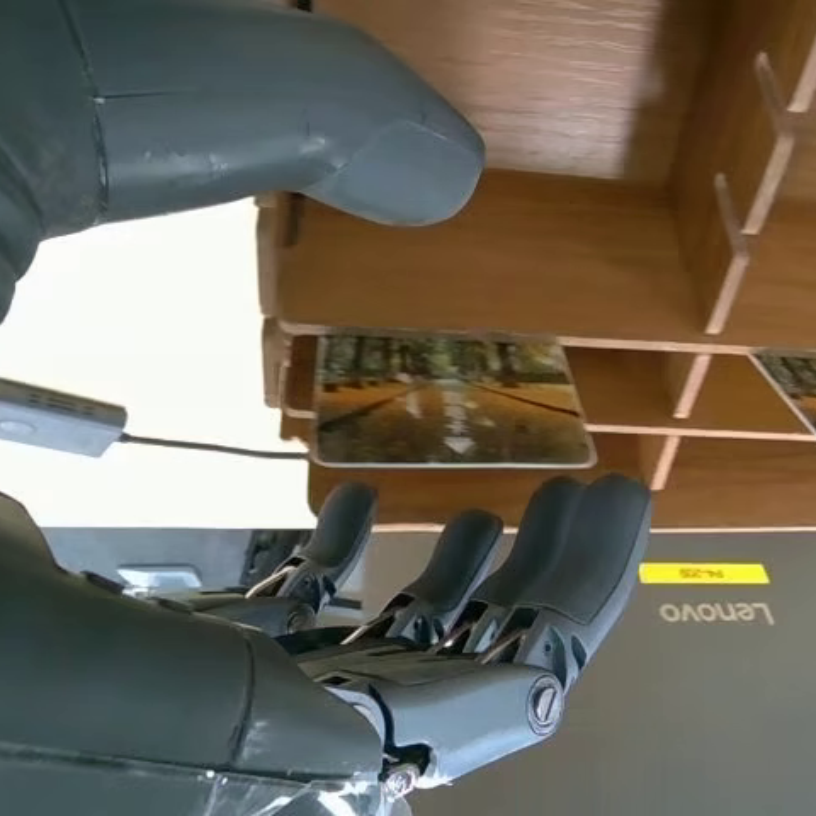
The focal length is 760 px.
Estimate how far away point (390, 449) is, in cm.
14.5
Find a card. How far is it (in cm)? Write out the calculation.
Position in the image: (427, 400)
Edge pixels: (313, 400), (577, 402)
Apparent size = √((577 - 313)² + (402 - 400)²) = 264 px
Actual size ≈ 5.5 cm
Distance = focal length · actual size / apparent size = 760 · 5.5 / 264 = 15.8 cm
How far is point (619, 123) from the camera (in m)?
0.196
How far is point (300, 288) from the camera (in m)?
0.170
